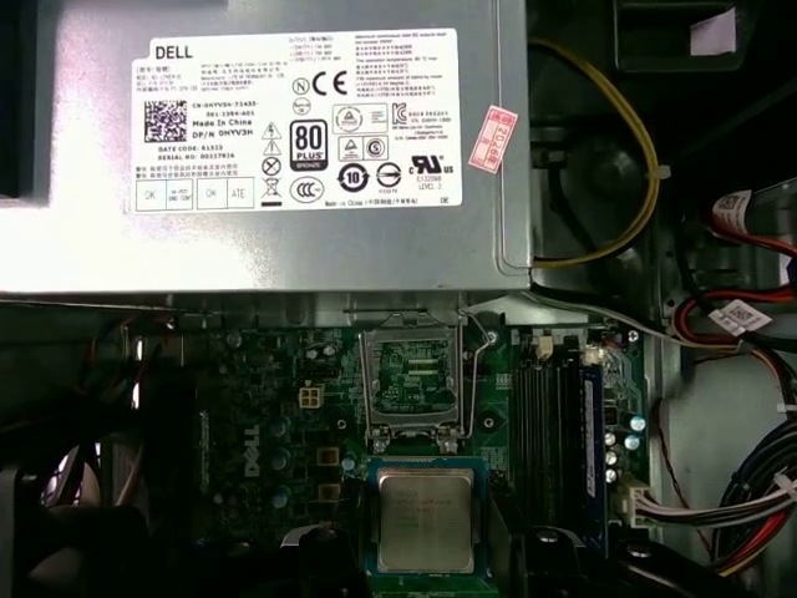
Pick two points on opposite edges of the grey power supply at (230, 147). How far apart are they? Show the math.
Real size: about 11.3 cm
Edges: (51, 147), (528, 147)
Size in pixels = 528 - 51 = 477 px
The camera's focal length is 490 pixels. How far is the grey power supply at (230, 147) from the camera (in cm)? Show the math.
Distance from the camera = focal length * real size / size in pixels = 490 * 11.3 / 477 = 11.6 cm
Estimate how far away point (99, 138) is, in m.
0.116
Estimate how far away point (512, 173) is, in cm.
11.4
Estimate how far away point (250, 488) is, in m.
0.253
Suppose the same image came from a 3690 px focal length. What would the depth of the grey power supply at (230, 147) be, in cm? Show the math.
Distance from the camera = focal length * real size / size in pixels = 3690 * 11.3 / 477 = 87.4 cm
